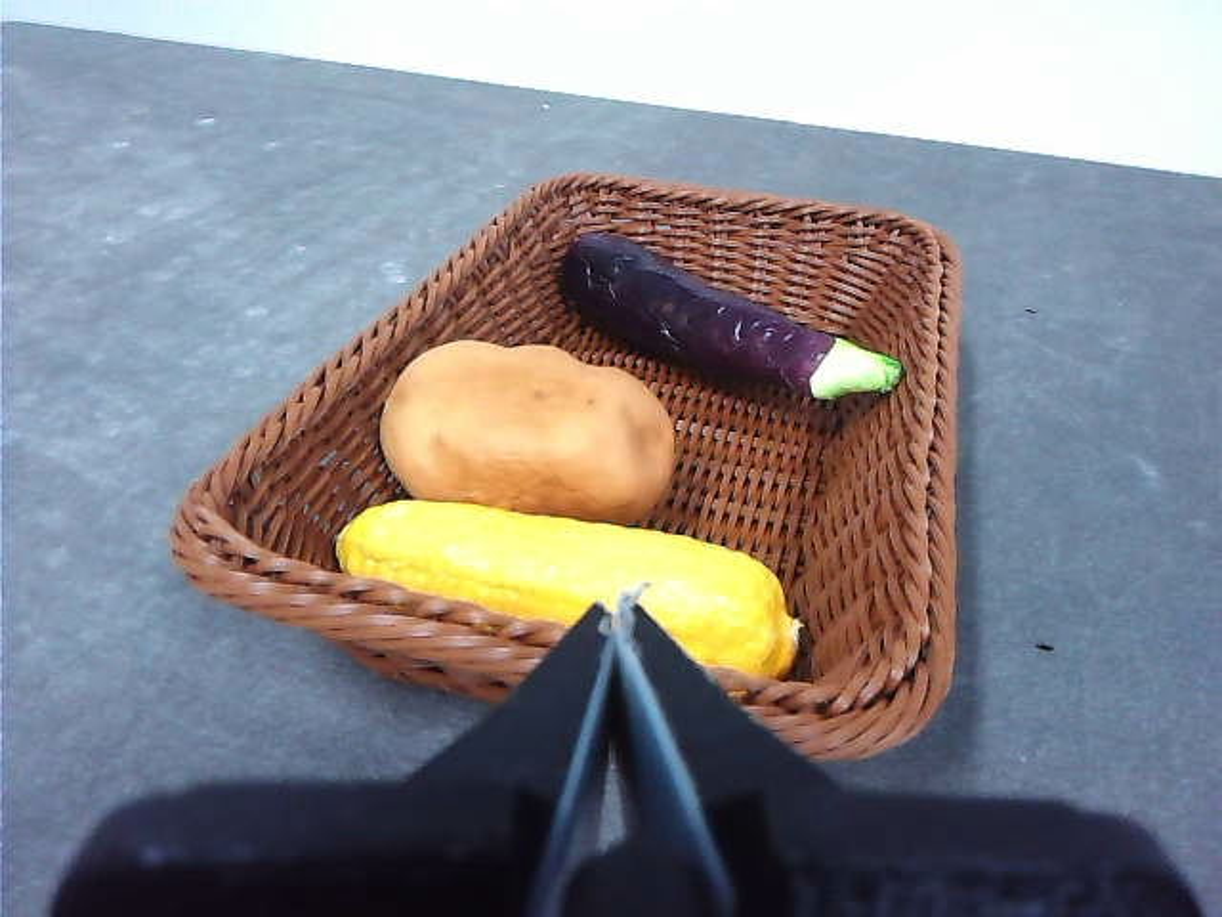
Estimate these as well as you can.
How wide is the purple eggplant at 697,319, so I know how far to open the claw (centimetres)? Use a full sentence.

Side to side, the width of the purple eggplant at 697,319 is about 3.6 cm.

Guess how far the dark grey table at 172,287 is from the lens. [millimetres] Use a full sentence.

The distance between the lens and the dark grey table at 172,287 is 435 mm.

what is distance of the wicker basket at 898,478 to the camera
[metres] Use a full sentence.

From where the picture was taken, the wicker basket at 898,478 is about 0.246 m away.

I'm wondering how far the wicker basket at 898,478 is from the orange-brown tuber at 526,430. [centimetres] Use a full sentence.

A straight line from the orange-brown tuber at 526,430 to the wicker basket at 898,478 would be 10.7 cm long.

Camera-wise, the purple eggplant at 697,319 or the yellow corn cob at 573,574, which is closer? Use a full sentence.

In this photo, of the purple eggplant at 697,319 and the yellow corn cob at 573,574, the one closer to the camera is the yellow corn cob.

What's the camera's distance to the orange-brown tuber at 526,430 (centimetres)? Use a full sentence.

The z-distance from the camera to the orange-brown tuber at 526,430 is 24.5 cm.

